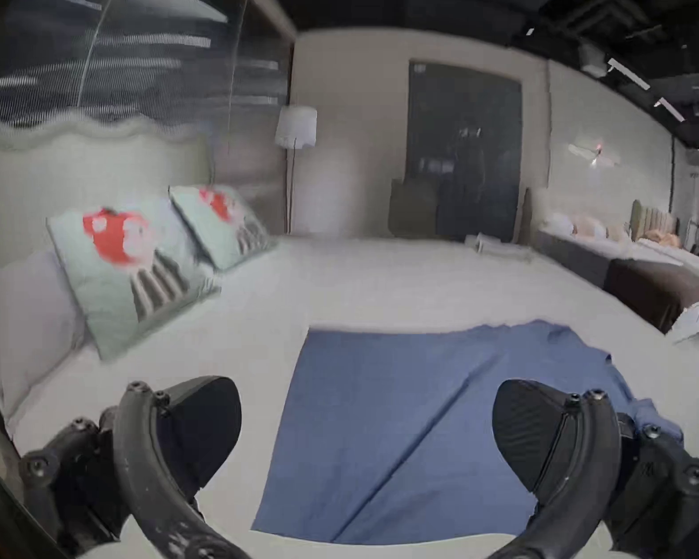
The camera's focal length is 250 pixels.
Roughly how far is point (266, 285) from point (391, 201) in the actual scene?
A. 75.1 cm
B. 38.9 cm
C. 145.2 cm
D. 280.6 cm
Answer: C.
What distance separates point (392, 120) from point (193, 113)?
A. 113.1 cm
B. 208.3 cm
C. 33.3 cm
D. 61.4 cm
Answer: B.
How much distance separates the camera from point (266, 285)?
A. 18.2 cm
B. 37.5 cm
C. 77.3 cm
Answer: C.
